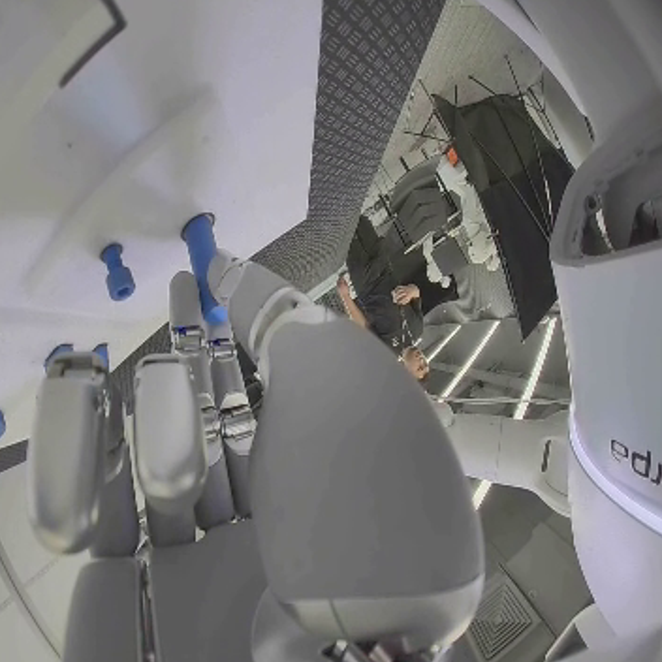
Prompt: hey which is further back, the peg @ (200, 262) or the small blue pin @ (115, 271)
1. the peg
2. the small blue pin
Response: 1. the peg

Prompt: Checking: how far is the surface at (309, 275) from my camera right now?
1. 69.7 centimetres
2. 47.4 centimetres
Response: 2. 47.4 centimetres

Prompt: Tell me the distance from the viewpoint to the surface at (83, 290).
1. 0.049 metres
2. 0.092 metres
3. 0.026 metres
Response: 2. 0.092 metres

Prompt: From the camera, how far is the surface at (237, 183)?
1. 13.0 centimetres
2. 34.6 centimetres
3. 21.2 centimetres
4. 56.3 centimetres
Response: 1. 13.0 centimetres

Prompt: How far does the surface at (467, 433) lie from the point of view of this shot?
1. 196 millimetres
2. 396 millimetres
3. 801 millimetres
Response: 2. 396 millimetres

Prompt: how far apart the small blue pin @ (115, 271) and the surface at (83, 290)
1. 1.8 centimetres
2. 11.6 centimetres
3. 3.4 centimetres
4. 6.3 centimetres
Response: 3. 3.4 centimetres

